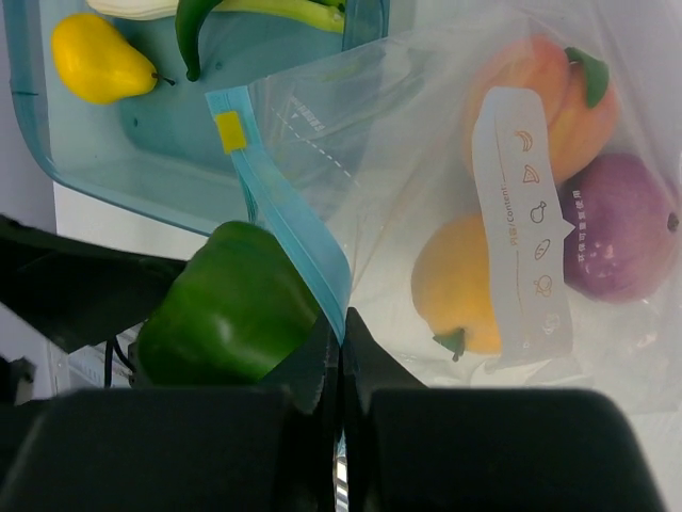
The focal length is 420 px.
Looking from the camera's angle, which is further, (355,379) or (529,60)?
(529,60)

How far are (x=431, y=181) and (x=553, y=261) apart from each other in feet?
0.366

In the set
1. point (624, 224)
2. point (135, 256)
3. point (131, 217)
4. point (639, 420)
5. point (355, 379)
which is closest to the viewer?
point (355, 379)

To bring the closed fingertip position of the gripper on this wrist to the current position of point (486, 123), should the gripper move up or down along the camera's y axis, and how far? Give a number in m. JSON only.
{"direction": "up", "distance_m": 0.092}

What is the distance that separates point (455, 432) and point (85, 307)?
0.202 m

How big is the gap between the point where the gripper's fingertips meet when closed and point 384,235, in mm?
189

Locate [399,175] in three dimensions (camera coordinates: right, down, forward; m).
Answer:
(0.041, -0.065, 0.317)

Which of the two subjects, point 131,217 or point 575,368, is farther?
point 131,217

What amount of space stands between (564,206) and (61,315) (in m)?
0.263

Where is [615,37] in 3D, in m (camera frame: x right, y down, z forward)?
(0.153, -0.126, 0.234)

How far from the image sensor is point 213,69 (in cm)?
37.6

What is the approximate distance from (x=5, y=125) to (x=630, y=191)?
667 millimetres

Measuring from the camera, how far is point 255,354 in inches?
5.68

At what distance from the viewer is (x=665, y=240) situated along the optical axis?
241mm

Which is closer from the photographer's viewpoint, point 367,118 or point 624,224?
point 624,224

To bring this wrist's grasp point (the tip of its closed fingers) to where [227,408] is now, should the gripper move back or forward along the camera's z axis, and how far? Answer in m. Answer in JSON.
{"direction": "back", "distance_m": 0.116}

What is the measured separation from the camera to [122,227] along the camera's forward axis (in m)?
0.497

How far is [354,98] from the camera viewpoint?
31.4 centimetres

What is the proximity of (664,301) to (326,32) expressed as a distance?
29.7 cm

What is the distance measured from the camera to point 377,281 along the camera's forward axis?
0.341 metres

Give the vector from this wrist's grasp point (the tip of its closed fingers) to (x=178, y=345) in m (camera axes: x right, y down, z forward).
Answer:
(-0.059, 0.011, 0.001)

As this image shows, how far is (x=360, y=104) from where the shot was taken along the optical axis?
31.3cm

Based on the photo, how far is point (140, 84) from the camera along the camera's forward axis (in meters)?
0.390

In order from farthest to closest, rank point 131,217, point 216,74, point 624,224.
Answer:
1. point 131,217
2. point 216,74
3. point 624,224

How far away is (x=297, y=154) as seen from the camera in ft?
1.109

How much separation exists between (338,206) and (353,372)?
10.19 inches

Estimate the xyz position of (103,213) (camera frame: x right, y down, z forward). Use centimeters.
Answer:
(-29.7, -5.7, 50.8)
